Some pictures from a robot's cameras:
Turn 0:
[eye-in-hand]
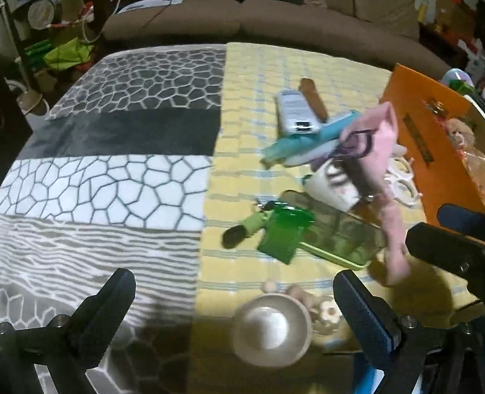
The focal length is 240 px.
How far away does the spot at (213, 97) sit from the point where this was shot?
Roughly 341 mm.
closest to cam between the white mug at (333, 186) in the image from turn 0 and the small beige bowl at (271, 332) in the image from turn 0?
The small beige bowl.
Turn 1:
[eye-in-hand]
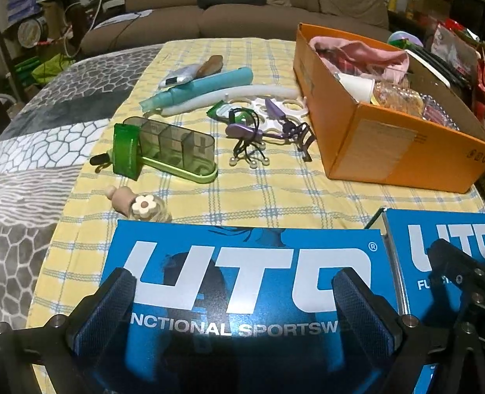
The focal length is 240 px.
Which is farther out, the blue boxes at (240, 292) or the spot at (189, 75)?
The spot at (189, 75).
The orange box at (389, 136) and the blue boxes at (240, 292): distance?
Roughly 182 mm.
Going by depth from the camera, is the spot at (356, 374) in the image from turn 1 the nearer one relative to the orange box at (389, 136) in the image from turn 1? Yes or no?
Yes.
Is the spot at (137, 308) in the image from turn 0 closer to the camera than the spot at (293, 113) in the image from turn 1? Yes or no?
Yes.
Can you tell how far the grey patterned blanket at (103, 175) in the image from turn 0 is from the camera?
Roughly 245 mm.
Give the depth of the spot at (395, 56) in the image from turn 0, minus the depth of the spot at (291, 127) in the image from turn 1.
570 mm.
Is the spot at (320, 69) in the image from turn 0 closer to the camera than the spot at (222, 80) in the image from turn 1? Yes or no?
No.
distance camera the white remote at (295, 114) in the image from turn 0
Roughly 260 mm.
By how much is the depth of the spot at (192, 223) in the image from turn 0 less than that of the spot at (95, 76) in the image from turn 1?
188 mm.
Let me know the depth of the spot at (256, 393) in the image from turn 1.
Roughly 77 mm.
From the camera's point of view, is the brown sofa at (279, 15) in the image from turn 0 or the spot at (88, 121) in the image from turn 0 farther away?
The brown sofa at (279, 15) in the image from turn 0.
